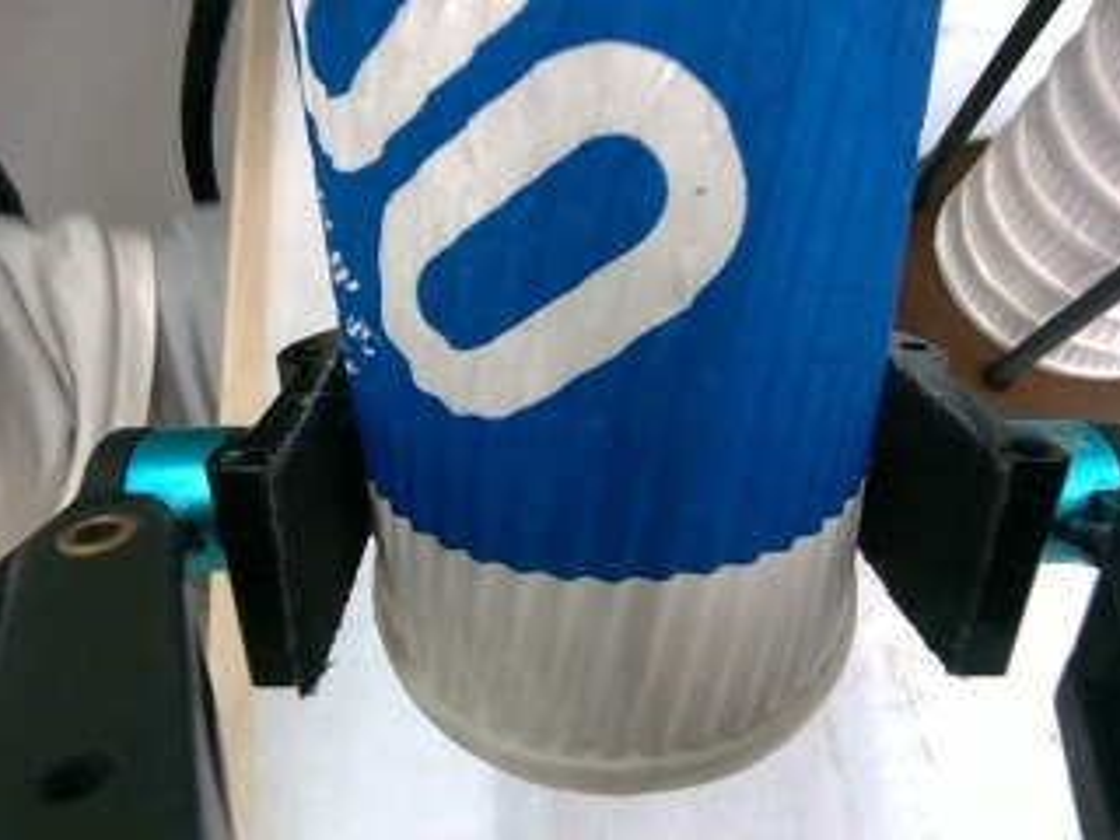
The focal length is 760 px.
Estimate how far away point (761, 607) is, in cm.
7.8
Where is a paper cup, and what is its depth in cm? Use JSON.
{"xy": [617, 169], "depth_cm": 5.8}
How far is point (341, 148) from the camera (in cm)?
6.5
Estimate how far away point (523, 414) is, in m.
0.068
